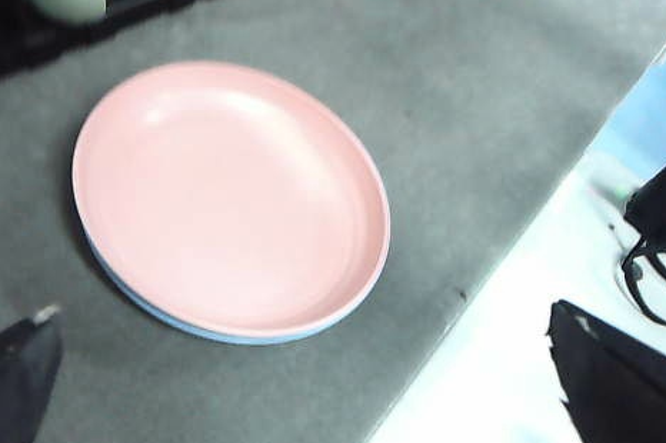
Where is the pink plate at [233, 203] left-right relative to the gripper fingers, and how far? Round it. Spell it out.
Left by five centimetres.
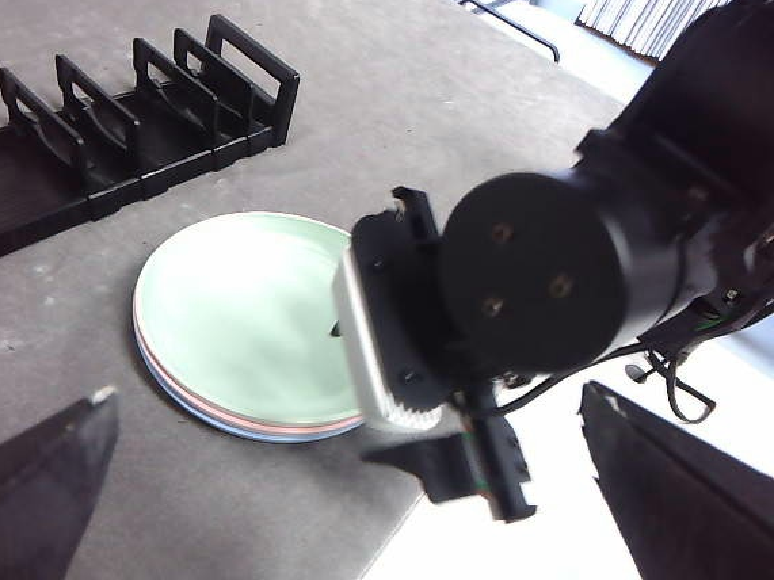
Where is the pale green plate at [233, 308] left-right relative to the gripper fingers, and how far? Round it. Spell it out.
Left by nine centimetres.
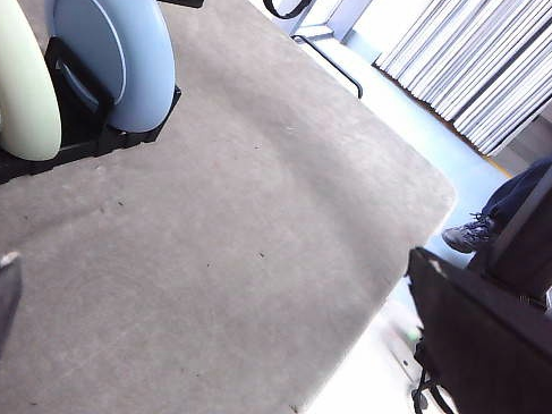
Where is the blue plate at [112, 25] left-right relative to the gripper fingers, and how far? Round it. Spell it out.
Left by nine centimetres.
